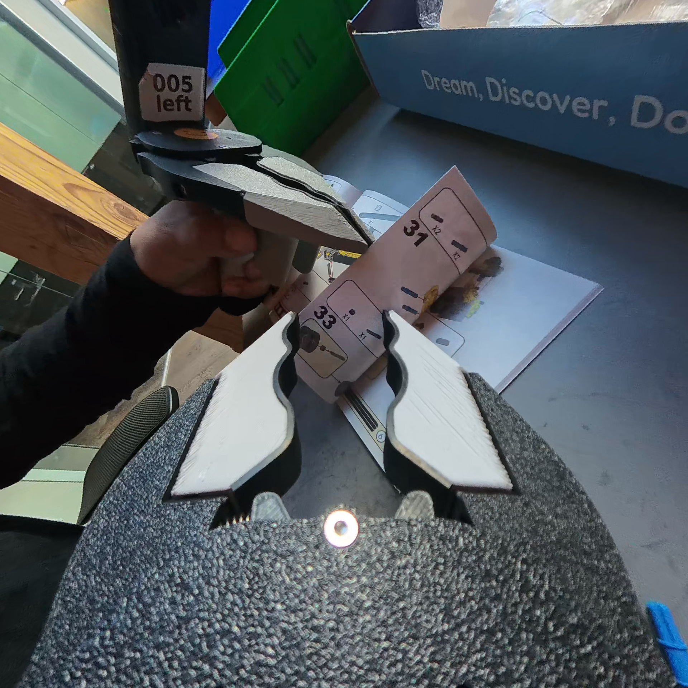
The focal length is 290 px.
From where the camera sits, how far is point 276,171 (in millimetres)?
166

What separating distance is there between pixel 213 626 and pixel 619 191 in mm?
198

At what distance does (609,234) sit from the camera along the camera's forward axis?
0.125 metres

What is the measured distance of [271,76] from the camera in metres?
0.282

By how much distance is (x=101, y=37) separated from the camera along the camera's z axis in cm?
373.5

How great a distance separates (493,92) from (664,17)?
8.2 cm

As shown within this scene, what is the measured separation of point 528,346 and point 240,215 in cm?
15.0

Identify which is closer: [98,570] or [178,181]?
[98,570]

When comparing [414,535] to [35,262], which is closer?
[414,535]

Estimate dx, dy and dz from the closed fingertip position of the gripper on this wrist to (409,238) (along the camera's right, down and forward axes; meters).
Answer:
(0.033, -0.038, -0.012)

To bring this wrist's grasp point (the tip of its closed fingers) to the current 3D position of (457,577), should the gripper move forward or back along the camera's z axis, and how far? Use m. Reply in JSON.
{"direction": "back", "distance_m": 0.107}

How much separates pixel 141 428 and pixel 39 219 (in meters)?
0.538

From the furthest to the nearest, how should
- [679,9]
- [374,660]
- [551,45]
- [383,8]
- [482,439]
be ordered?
1. [383,8]
2. [679,9]
3. [551,45]
4. [482,439]
5. [374,660]

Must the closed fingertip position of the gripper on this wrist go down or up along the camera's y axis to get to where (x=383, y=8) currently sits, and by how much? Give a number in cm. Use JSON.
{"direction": "up", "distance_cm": 23.4}

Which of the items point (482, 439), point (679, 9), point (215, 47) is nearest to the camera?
point (482, 439)

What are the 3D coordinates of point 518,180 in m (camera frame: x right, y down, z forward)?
(0.097, -0.092, 0.161)

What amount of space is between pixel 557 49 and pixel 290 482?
0.176 metres

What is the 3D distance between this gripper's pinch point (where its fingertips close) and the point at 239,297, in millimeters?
113

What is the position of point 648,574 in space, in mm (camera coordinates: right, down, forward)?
(91, 69, 86)

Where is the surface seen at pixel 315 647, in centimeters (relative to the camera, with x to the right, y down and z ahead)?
(-0.4, 4.1, 3.9)

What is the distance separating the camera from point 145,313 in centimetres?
23.7

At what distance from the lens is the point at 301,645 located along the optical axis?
0.039 m

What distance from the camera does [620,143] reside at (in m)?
0.114

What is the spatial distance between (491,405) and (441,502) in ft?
0.108

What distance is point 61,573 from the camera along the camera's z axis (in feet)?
0.882

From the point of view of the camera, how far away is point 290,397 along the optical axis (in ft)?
0.681

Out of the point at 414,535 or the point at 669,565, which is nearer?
the point at 414,535
